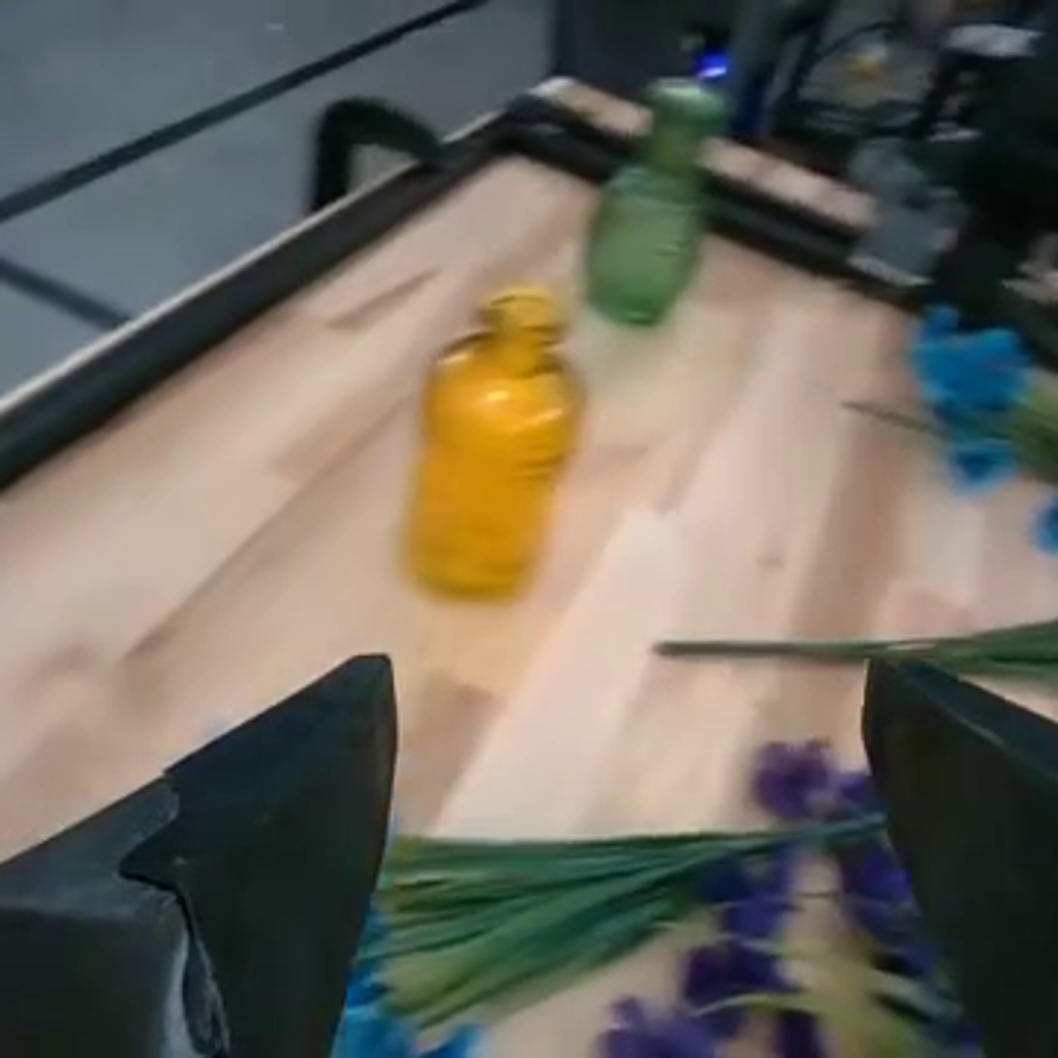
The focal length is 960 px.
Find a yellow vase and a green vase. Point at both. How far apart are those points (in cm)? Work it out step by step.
Yellow vase: pixel (506, 392), depth ≈ 35.1 cm
Green vase: pixel (648, 216), depth ≈ 56.0 cm
Gap in the image plane ≈ 15.5 cm
Depth gap = 56.0 - 35.1 = 20.9 cm
Distance = √(gap in the image plane² + depth gap²) = √(15.5² + 20.9²) = 26.0 cm
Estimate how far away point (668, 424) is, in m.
0.535
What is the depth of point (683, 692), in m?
0.399
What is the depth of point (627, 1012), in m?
0.300
